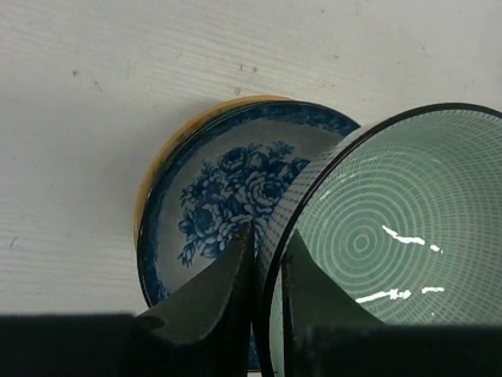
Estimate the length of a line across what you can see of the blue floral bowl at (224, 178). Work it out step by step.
Physical span: about 9.2 cm
Edge pixels: (139, 276), (299, 102)
Apparent span = sqrt((299 - 139)^2 + (276 - 102)^2) = 236 px
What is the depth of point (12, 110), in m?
0.23
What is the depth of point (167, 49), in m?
0.25
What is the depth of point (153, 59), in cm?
24.6
